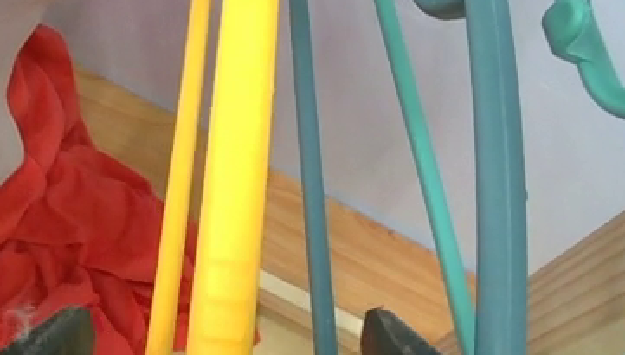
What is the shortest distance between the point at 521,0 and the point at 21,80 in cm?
36.3

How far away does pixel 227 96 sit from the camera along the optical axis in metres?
0.129

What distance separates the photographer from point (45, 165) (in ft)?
1.845

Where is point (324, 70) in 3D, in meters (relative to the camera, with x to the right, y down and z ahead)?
(0.008, -0.084, 0.600)

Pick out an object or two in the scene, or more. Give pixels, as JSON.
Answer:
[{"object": "yellow hanger", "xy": [243, 78]}]

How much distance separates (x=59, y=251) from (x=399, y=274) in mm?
312

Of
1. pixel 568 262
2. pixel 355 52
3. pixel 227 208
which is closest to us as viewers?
pixel 227 208

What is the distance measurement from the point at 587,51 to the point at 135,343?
448 mm

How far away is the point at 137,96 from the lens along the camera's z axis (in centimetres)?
70.9

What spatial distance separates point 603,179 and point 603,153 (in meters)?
0.029

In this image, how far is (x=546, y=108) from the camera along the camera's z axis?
549 millimetres

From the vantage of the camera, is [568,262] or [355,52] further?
[355,52]

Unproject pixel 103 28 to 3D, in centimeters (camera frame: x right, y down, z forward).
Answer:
(-18.6, -13.1, 65.5)

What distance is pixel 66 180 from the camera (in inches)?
22.65

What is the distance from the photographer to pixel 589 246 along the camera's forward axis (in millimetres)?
266

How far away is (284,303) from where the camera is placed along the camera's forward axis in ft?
2.004

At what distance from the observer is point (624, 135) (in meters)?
0.540
